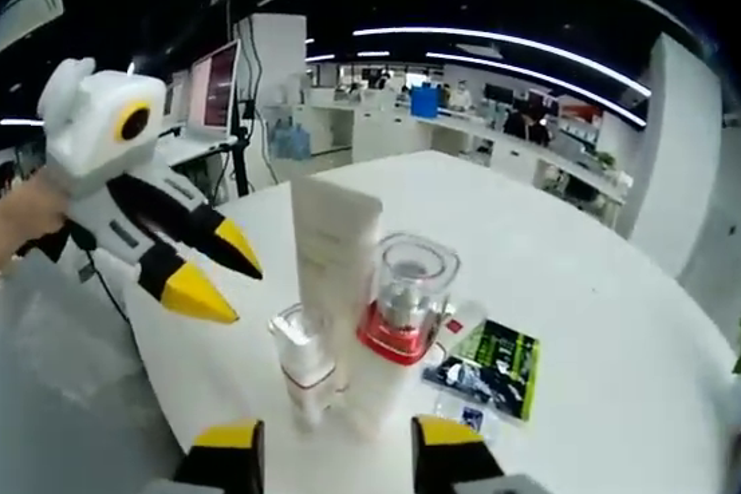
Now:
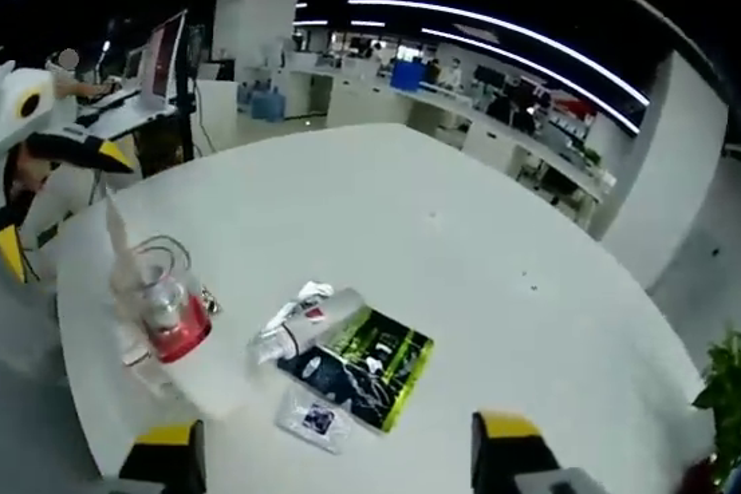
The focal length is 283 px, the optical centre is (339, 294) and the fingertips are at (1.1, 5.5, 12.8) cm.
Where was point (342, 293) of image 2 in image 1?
[467, 306]
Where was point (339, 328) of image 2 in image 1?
[468, 337]
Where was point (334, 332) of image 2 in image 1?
[464, 341]
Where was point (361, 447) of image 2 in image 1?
[510, 438]
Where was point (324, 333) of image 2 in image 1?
[460, 342]
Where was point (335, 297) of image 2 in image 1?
[461, 309]
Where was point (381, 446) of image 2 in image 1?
[523, 435]
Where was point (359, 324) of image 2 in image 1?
[480, 333]
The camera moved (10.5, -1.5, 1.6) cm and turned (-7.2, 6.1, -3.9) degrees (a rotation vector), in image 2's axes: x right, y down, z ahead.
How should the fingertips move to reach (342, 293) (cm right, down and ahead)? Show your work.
Match in image 1: (467, 306)
Lens distortion: too large to triangulate
Depth ≈ 28.2 cm
Right of the camera = (x − centre x) × depth ÷ focal length = (342 − 339) × 28.2 ÷ 283 = 0.3 cm
Down from the camera = (y − centre y) × depth ÷ focal length = (293 − 294) × 28.2 ÷ 283 = -0.1 cm
From the fingertips = (right, down, depth) − fingertips = (0.3, -0.1, 28.2) − (1.1, 5.5, 12.8) = (-0.8, -5.6, 15.4) cm
Between the fingers? no
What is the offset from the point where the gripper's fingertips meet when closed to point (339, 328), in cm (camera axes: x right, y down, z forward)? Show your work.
Match in image 1: (468, 337)
Lens distortion: too large to triangulate
Depth ≈ 27.7 cm
Right of the camera = (x − centre x) × depth ÷ focal length = (339 − 339) × 27.7 ÷ 283 = 0.0 cm
Down from the camera = (y − centre y) × depth ÷ focal length = (328 − 294) × 27.7 ÷ 283 = 3.3 cm
From the fingertips = (right, down, depth) − fingertips = (0.0, 3.3, 27.7) − (1.1, 5.5, 12.8) = (-1.1, -2.2, 14.9) cm
Between the fingers? no
